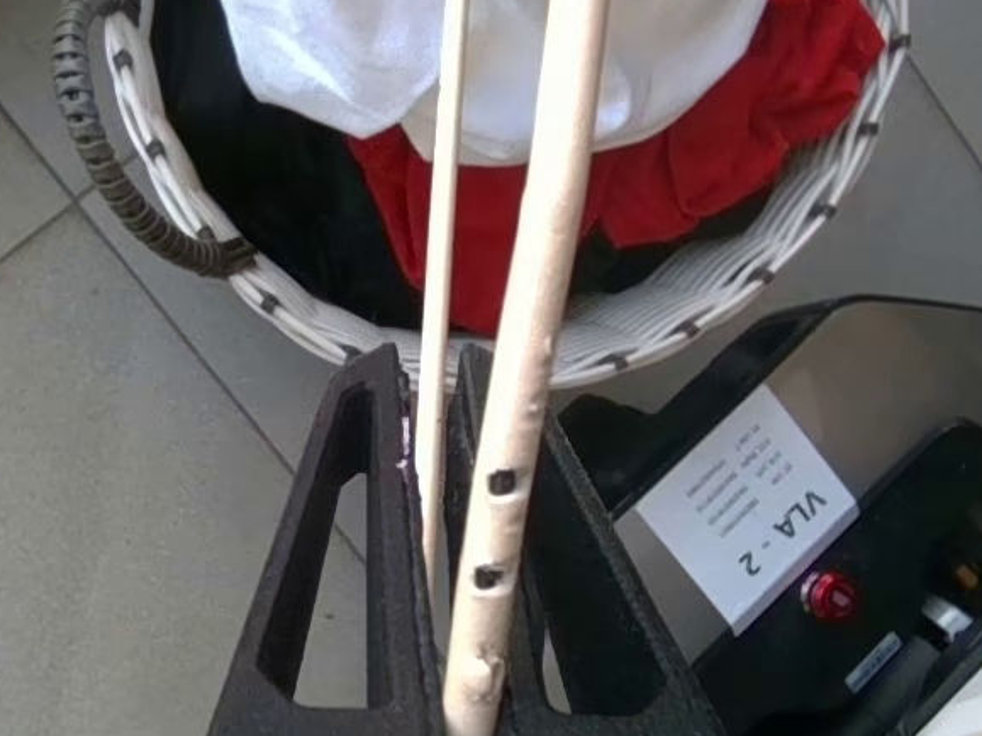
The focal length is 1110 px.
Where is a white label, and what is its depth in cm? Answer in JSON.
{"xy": [745, 509], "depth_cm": 62.3}
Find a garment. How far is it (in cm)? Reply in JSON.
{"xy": [686, 173], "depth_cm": 50.8}
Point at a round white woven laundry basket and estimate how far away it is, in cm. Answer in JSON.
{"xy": [633, 326], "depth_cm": 53.7}
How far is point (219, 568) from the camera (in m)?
0.823
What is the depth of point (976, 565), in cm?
66.6
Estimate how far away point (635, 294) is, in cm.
56.2
